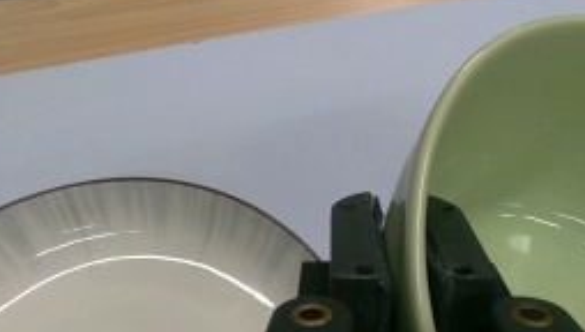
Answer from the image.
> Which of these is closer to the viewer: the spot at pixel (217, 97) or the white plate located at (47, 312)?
The white plate located at (47, 312).
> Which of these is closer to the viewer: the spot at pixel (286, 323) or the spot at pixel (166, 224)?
The spot at pixel (286, 323).
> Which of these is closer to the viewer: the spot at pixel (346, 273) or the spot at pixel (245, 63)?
The spot at pixel (346, 273).
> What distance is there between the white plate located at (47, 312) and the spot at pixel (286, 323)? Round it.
Approx. 7 inches.
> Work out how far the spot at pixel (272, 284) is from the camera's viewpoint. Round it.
Approx. 8 inches.
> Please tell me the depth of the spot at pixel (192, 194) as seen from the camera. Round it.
Approx. 8 inches.
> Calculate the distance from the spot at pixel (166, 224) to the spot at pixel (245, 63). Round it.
Approx. 5 inches.
